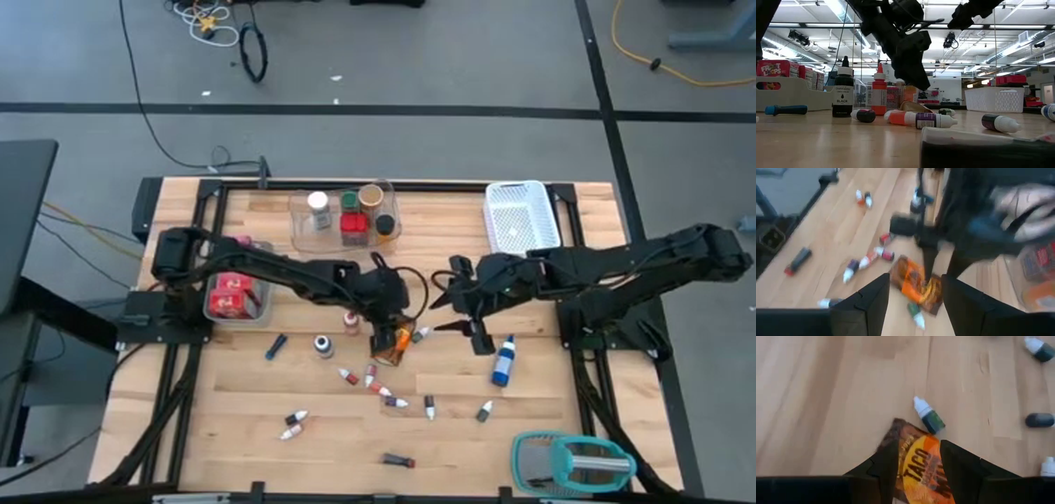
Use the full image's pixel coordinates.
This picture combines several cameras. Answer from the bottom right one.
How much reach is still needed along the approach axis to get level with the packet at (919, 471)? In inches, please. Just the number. 1.4
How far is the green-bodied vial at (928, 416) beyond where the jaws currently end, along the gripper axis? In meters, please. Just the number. 0.063
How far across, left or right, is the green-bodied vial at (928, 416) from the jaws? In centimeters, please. right by 1.4
